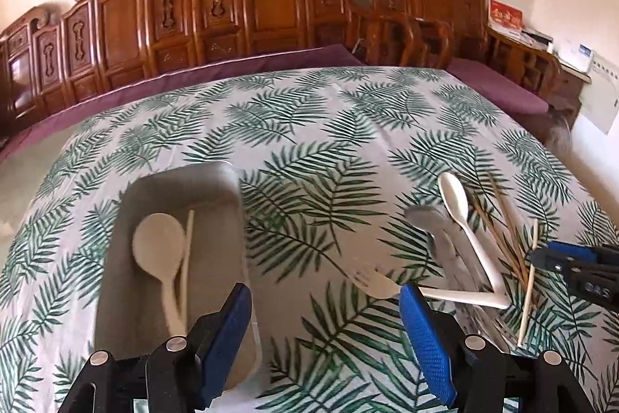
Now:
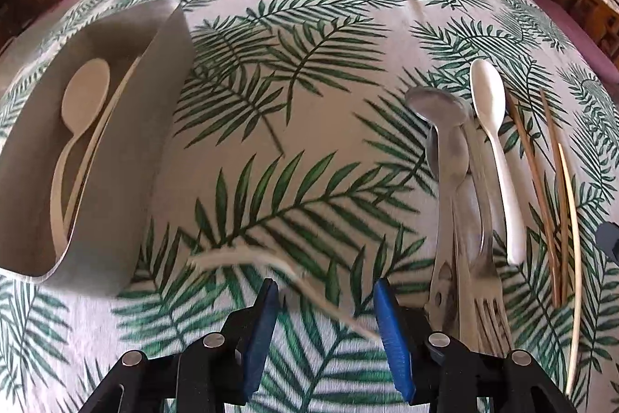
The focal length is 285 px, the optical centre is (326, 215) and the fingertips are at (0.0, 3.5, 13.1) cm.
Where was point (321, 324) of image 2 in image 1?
[406, 364]
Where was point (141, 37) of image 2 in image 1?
[194, 194]
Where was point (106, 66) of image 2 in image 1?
[175, 221]
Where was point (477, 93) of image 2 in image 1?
[447, 198]
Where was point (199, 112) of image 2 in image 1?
[273, 256]
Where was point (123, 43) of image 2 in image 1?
[176, 197]
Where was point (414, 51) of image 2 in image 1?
[397, 179]
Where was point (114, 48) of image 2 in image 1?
[168, 202]
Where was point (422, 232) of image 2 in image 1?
[442, 298]
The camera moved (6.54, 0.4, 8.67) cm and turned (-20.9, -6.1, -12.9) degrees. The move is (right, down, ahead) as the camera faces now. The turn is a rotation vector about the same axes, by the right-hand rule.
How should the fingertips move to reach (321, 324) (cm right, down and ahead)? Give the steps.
In image 1: (406, 364)
Lens distortion: too large to triangulate
Depth ≈ 12.4 cm
Right of the camera ≈ -0.2 cm
Down from the camera ≈ 5.0 cm
From the fingertips = (right, down, depth) − fingertips = (-0.2, 5.0, 12.4) − (0.0, 3.5, 13.1) = (-0.2, 1.5, -0.7) cm
Would the fingertips close on that exact spot? maybe
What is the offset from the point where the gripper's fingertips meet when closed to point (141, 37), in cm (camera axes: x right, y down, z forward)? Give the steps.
In image 1: (194, 194)
Lens distortion: too large to triangulate
Depth ≈ 16.6 cm
Right of the camera ≈ -15.5 cm
Down from the camera ≈ -14.9 cm
From the fingertips = (right, down, depth) − fingertips = (-15.5, -14.9, 16.6) − (0.0, 3.5, 13.1) = (-15.5, -18.4, 3.5) cm
Would the fingertips close on that exact spot? no
